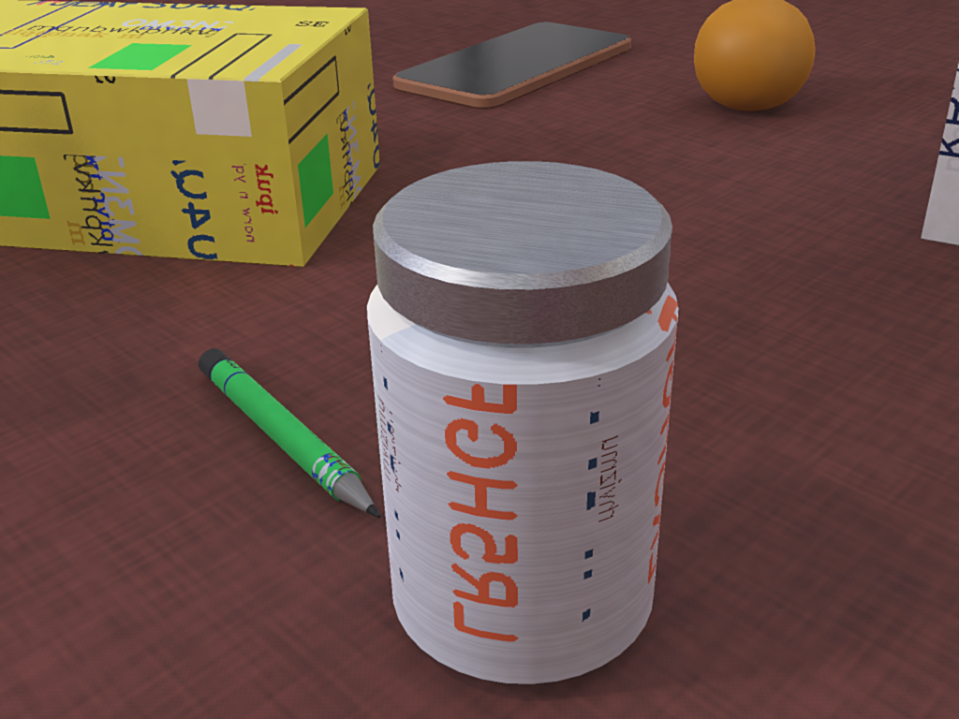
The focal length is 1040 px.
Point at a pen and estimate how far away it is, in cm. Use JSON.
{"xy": [287, 431], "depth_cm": 30.9}
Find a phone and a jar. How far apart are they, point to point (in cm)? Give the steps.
Phone: at (511, 65), depth ≈ 63.4 cm
Jar: at (523, 413), depth ≈ 19.2 cm
Difference in the image plane ≈ 18.9 cm
Depth difference = 63.4 − 19.2 = 44.2 cm
Total distance = √(difference in the image plane² + depth difference²) = √(18.9² + 44.2²) = 48.1 cm
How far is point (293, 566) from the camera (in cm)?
27.2
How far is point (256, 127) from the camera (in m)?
0.394
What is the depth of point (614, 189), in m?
0.214
